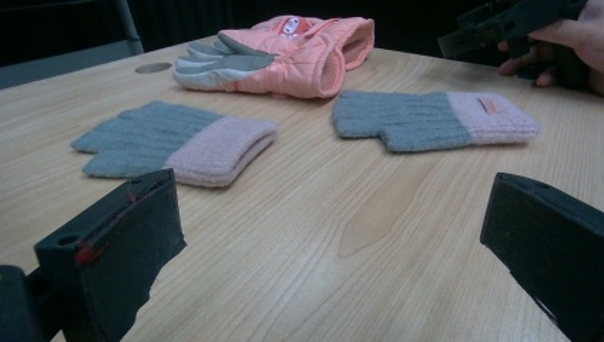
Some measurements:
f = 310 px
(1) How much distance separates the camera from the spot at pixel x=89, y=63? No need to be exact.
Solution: Roughly 102 centimetres.
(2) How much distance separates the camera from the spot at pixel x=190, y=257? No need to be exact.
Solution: Roughly 16 centimetres.
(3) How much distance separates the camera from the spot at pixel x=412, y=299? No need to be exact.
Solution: Roughly 14 centimetres.
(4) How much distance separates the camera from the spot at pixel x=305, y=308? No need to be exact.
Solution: Roughly 14 centimetres.
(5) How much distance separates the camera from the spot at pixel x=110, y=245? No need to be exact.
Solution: Roughly 6 centimetres.
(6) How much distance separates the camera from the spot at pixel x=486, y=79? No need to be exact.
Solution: Roughly 36 centimetres.
